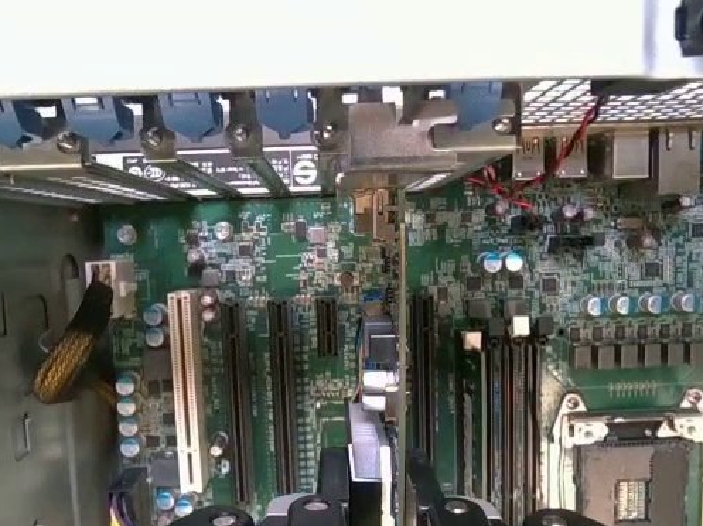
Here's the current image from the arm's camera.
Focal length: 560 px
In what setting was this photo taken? The photo shows the interior of an open computer case with a green motherboard.
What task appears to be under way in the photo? A gripper appears to be inserting or removing an expansion card.
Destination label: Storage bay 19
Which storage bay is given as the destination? The destination is storage bay 19.
Distance of point x=470, y=185 from the lens? No need to be exact. Write numbers in words. two hundred forty-three millimetres
camera to point x=88, y=522 distance pls
No need to be exact. Write numbers in words. two hundred twenty millimetres
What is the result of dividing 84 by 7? The result of dividing 84 by 7 is 12.
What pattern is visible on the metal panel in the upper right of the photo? The metal panel has a perforated, mesh-like pattern of small holes.
ok so point x=34, y=433 and point x=463, y=311, which one is further away from the camera in this shot point x=463, y=311
What's the z-distance of the CPU socket located at x=637, y=481 from the camera? No need to be exact. Write numbers in words. two hundred fifty-one millimetres
